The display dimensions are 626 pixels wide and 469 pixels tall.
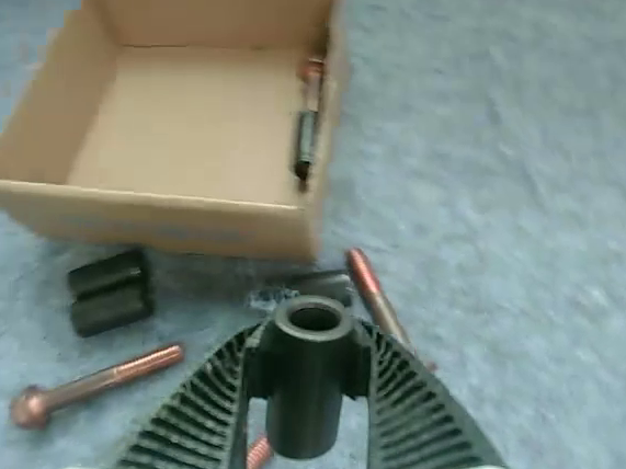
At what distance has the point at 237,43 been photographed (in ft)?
1.038

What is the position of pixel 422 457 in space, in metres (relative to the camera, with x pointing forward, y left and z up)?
(0.080, -0.018, -0.036)

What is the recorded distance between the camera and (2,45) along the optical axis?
36.2cm

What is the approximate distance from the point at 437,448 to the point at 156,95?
28.6 cm

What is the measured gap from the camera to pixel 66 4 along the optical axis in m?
0.371

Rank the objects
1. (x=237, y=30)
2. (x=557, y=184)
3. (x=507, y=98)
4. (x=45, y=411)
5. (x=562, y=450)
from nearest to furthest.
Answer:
(x=562, y=450)
(x=45, y=411)
(x=557, y=184)
(x=507, y=98)
(x=237, y=30)

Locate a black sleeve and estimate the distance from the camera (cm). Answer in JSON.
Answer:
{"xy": [302, 408], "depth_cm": 11.1}

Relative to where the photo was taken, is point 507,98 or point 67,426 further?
point 507,98

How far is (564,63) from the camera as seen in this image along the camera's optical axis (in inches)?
11.11

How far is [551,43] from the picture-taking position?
0.953 ft

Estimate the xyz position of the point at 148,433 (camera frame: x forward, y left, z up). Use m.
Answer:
(0.084, 0.027, -0.033)

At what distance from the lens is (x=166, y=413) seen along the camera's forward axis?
8.8cm

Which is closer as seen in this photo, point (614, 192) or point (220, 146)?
point (614, 192)

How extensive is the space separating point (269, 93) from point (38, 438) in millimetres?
214

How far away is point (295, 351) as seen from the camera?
0.105 m

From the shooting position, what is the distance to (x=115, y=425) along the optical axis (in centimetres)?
22.5

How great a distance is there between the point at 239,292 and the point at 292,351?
14.5 cm

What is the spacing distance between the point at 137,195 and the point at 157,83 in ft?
0.437
